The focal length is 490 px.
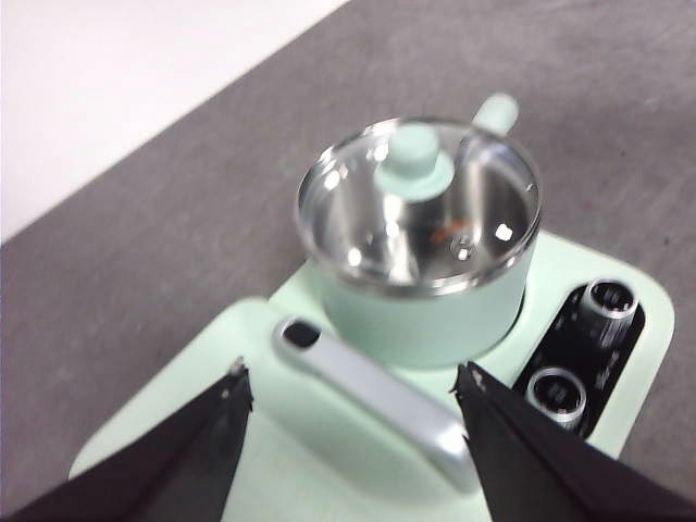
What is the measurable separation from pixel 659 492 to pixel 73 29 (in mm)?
657

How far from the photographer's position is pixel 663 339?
0.328 metres

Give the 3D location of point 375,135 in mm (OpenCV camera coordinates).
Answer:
(14, -90, 353)

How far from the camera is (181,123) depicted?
2.266 feet

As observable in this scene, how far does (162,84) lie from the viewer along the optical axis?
659mm

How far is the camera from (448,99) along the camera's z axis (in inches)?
25.36

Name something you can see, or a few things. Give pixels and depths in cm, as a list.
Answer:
- flat griddle cover (327, 469): 27.2 cm

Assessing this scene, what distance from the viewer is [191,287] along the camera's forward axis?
0.492 m

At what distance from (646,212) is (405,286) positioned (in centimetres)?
32.7

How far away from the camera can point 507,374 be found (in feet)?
1.081

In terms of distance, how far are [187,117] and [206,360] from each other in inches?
18.83

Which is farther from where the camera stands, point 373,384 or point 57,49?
point 57,49

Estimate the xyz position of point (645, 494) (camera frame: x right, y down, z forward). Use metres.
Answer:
(0.040, 0.033, 0.069)

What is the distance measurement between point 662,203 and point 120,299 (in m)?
0.540

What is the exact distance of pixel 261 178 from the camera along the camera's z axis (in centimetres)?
58.9

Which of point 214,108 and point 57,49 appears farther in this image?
point 214,108

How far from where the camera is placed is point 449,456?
240 millimetres
